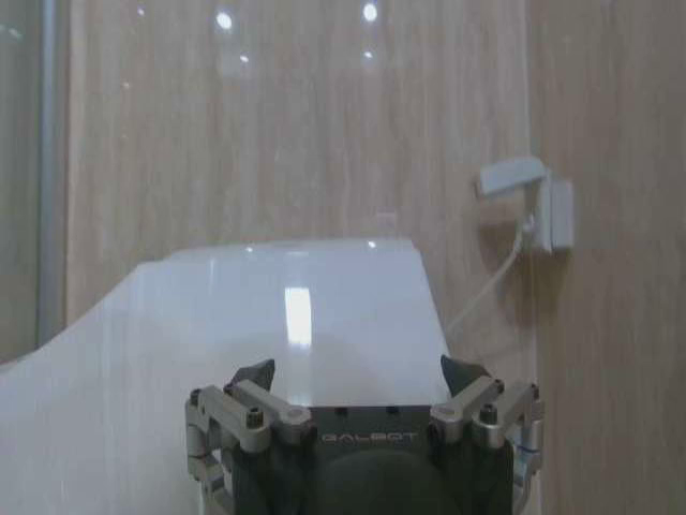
Report the point-to-point distance between the spot at pixel <306, 114> and the spot at pixel <75, 268>. Use inches.
20.2 inches
What's the z-distance of the spot at pixel <284, 68> from the camera, in inches?
26.9 inches
Between the spot at pixel <229, 151> and the spot at pixel <353, 188>, what's the distance, in inches?
9.8 inches
So how far away from us is the spot at pixel <353, 188> in this picture, in inches?
26.8 inches
Give an estimate of the distance between the spot at pixel <284, 68> and the spot at pixel <257, 120>. Use inches.
3.7 inches
Find the distance between the spot at pixel <75, 268> and the camera. Use inches.
26.8 inches
